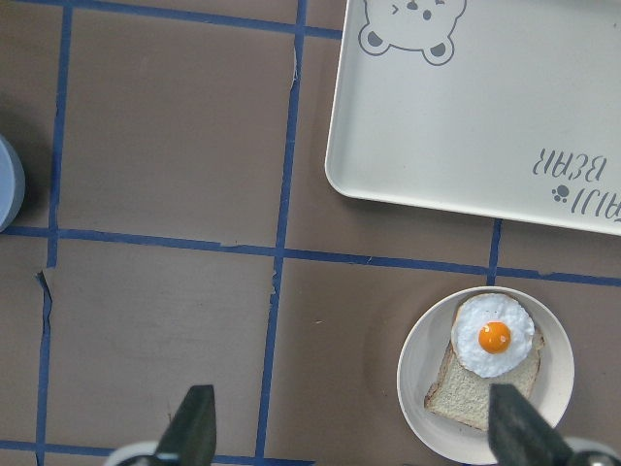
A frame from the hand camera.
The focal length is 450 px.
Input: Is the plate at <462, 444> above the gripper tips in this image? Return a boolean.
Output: false
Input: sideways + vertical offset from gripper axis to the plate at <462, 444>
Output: right by 15.4cm; down by 21.7cm
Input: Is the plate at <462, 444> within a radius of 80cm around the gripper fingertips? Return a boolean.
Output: true
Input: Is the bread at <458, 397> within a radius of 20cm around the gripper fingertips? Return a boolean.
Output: false
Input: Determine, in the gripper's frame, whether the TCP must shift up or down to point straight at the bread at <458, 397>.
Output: down
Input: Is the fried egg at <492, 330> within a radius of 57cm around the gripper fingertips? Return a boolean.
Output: true
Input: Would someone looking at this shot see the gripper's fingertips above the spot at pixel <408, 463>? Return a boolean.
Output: true
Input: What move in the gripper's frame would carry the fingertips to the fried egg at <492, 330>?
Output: right by 17.6cm; down by 8.0cm; forward by 31.2cm
